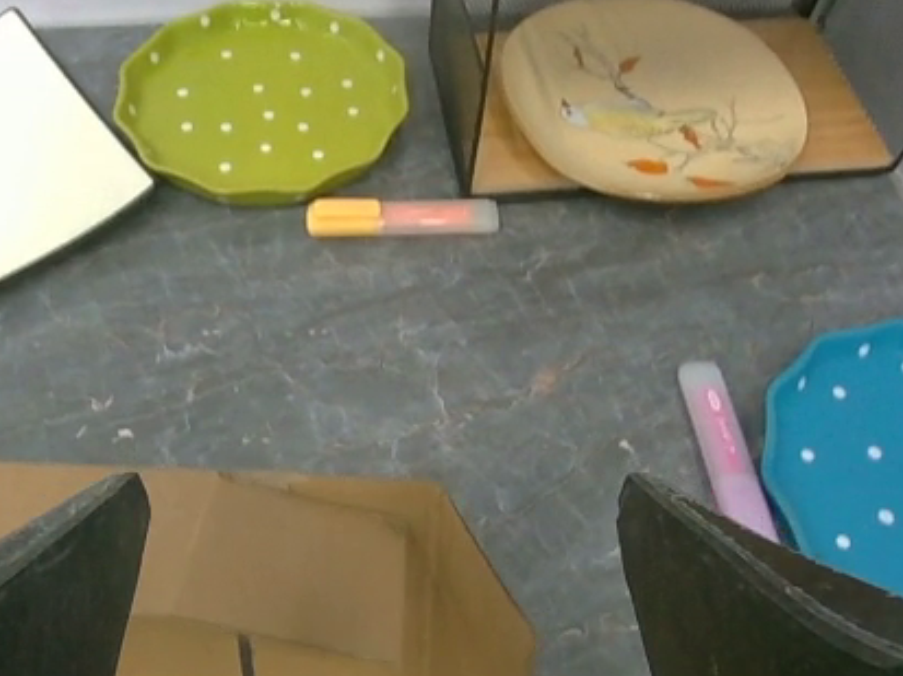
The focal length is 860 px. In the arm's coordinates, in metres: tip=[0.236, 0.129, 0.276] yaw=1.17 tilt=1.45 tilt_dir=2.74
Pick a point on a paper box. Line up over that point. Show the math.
Paper box: pixel (355, 596)
Going straight down, the gripper lands at: (382, 630)
Gap right in the picture: about -0.007 m
Gap up in the picture: about 0.009 m
Picture right, in the arm's axes = (cos(yaw), sin(yaw)) = (cos(1.17), sin(1.17)) = (0.390, 0.921)
Picture up, in the arm's axes = (-sin(yaw), cos(yaw)) = (-0.921, 0.390)
Move = gap right * picture right + gap up * picture up = -0.007 * (0.390, 0.921) + 0.009 * (-0.921, 0.390) = (-0.011, -0.003) m
New position = tip + move = (0.236, 0.129) + (-0.011, -0.003) = (0.225, 0.126) m
Length of the move = sqrt((-0.011)^2 + (-0.003)^2) = 0.011 m
Lined up to begin with (within 0.02 m)? 0.011 < 0.02, so yes
